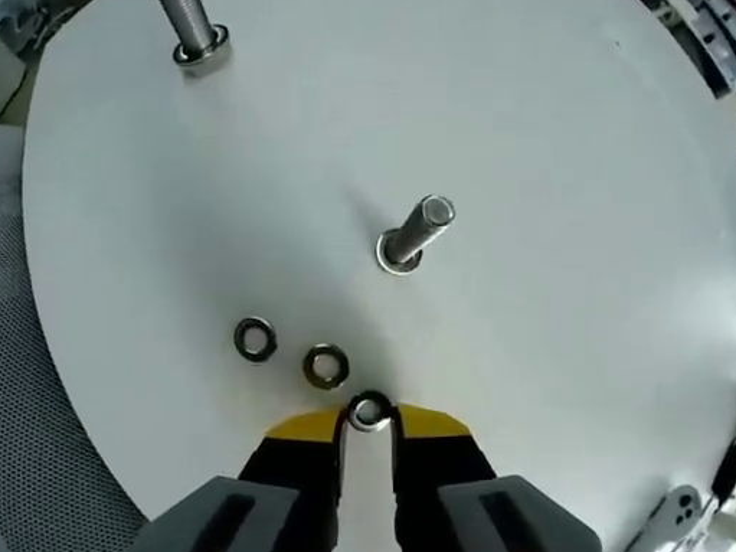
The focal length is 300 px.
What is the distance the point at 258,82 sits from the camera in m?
0.133

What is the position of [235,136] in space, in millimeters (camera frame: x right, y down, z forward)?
(-64, -69, 128)

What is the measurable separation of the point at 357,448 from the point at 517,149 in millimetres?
170

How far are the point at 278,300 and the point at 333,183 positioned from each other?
56mm

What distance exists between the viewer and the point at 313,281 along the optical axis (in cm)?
12.5

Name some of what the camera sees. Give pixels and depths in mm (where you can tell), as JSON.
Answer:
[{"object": "mesh chair", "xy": [0, 404]}, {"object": "washer", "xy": [368, 412], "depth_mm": 120}, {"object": "white table", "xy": [562, 114], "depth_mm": 150}, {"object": "thin threaded stud", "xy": [412, 234], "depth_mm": 83}]

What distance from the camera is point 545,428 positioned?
12.8 cm

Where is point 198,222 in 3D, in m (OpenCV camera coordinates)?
(-0.077, -0.024, 0.123)

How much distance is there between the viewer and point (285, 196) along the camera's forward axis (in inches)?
5.02

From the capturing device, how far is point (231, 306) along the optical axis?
121 millimetres

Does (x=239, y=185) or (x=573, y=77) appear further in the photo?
(x=573, y=77)

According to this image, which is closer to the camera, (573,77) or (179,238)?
(179,238)

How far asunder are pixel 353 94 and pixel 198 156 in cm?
8.4

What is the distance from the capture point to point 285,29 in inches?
5.45

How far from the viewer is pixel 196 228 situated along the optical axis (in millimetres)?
122

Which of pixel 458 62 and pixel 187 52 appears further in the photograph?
pixel 458 62

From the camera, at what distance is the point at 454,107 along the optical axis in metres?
0.141

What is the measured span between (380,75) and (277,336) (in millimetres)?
142
